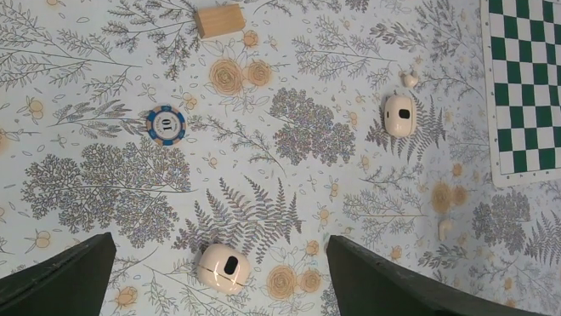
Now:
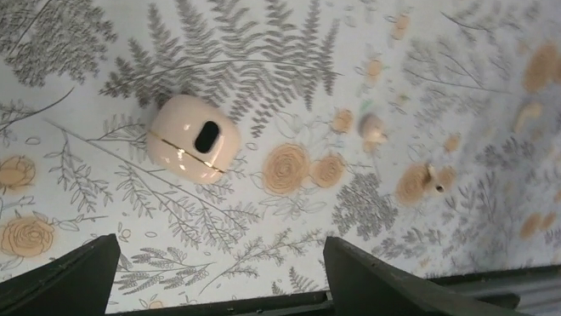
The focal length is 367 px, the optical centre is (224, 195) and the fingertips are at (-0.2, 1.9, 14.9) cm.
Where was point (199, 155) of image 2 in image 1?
[227, 276]
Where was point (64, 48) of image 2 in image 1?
[154, 227]
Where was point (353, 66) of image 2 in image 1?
[311, 214]
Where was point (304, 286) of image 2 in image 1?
out of view
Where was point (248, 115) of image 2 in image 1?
[252, 251]
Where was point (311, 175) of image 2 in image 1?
[299, 284]
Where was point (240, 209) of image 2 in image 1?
[256, 311]
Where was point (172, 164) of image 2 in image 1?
[213, 283]
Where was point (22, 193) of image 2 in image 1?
[130, 308]
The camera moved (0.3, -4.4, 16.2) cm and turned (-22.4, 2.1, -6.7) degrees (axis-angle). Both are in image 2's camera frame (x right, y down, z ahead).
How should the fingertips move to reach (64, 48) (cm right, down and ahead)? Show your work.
Match in image 1: (154, 227)
Lens distortion: small
Corrected for the turn = (154, 227) rotated by (22.4, -2.1, 6.7) degrees = (141, 70)
Shift in x = 141 − 64 = 77 px
Pixels from centre = 141 − 224 = -83 px
Depth = (focal length × move right − pixels from centre × move ahead) / shift = (367 × 0.3 − (-83) × 16.2) / 77 = (110.1 − (-1344.6)) / 77 = 1454.7 / 77 = 18.9 cm
Right of the camera = (x − centre x) × depth / focal length = (64 − 224) × 18.9 / 367 = -8.2 cm
Down from the camera = (y − centre y) × depth / focal length = (48 − 195) × 18.9 / 367 = -7.6 cm
From the fingertips = (right, down, depth) − fingertips = (-8.2, -7.6, 18.9) − (-0.2, 1.9, 14.9) = (-8.0, -9.5, 4.0) cm
Between the fingers? no
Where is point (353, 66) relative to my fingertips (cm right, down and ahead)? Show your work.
Match in image 1: (311, 214)
Lens distortion: small
Corrected for the turn = (311, 214) rotated by (22.4, -2.1, 6.7) degrees = (307, 76)
Shift in x = 307 − 353 = -46 px
Pixels from centre = 307 − 224 = 83 px
Depth = (focal length × move right − pixels from centre × move ahead) / shift = (367 × 0.3 − 83 × 16.2) / (-46) = (110.1 − 1344.6) / (-46) = -1234.5 / (-46) = 26.8 cm
Right of the camera ≈ 9.5 cm
Down from the camera ≈ -9.5 cm
From the fingertips = (right, down, depth) − fingertips = (9.5, -9.5, 26.8) − (-0.2, 1.9, 14.9) = (9.7, -11.4, 11.9) cm
Between the fingers? no
